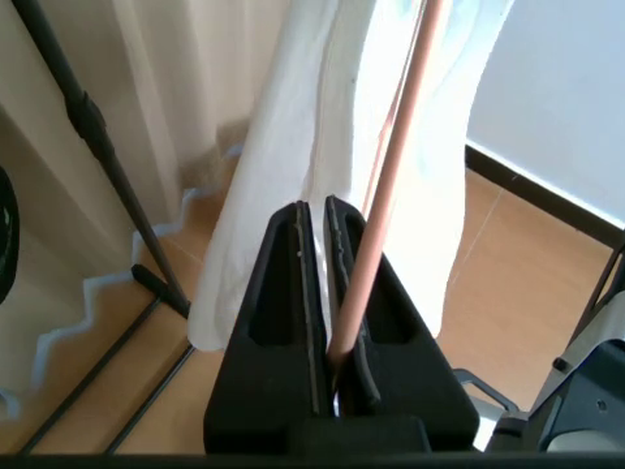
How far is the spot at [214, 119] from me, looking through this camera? 44.2 inches, roughly.
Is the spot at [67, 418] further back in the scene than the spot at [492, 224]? No.
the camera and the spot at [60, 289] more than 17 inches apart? Yes.
